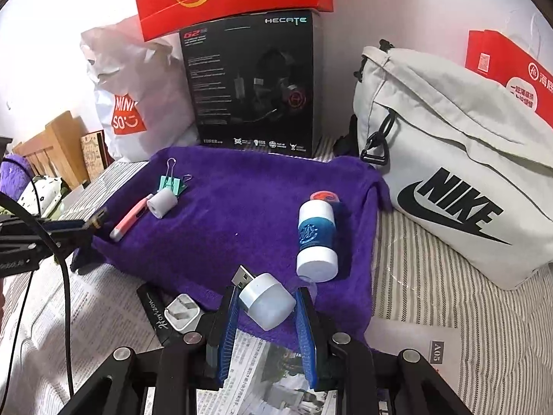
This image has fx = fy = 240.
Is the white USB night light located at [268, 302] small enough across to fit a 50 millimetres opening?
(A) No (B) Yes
B
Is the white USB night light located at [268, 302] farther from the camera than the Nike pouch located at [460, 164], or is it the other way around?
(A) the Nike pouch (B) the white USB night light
A
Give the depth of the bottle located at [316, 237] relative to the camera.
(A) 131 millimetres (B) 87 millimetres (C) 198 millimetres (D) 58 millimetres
C
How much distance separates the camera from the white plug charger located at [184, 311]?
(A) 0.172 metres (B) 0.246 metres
A
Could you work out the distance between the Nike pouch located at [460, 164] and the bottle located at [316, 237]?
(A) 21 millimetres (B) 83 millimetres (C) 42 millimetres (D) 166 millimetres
D
